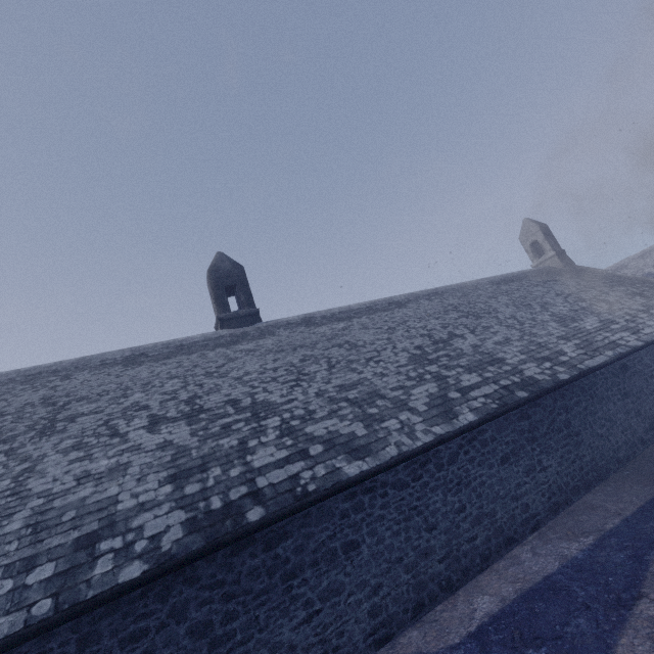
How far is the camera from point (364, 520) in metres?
6.79

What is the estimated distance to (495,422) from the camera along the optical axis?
29.1ft

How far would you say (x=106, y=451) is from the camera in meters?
7.61

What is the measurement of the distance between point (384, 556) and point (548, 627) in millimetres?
2765

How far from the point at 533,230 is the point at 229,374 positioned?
24.3 meters

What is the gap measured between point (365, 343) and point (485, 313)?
6.63m

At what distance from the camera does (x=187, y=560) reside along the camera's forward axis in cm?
543

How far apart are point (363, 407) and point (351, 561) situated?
3.62 metres

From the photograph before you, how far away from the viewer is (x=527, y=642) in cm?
510

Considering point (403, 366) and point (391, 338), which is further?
point (391, 338)

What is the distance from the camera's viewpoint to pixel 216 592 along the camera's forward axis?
555 cm

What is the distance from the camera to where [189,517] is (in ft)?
20.0

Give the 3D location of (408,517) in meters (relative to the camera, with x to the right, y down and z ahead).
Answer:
(1.77, 4.15, 7.12)

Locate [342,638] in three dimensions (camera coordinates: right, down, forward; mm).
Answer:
(286, 5628, 5914)

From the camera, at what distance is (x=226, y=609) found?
5512 millimetres

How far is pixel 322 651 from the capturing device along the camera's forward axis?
5742 mm

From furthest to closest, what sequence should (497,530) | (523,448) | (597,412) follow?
1. (597,412)
2. (523,448)
3. (497,530)

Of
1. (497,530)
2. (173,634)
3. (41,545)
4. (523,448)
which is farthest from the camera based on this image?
(523,448)

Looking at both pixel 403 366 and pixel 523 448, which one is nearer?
pixel 523 448

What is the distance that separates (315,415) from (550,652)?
19.3ft

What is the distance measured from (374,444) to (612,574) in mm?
4705

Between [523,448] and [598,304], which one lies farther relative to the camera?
[598,304]

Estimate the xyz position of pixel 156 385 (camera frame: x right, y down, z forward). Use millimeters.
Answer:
(-5354, 1849, 10289)
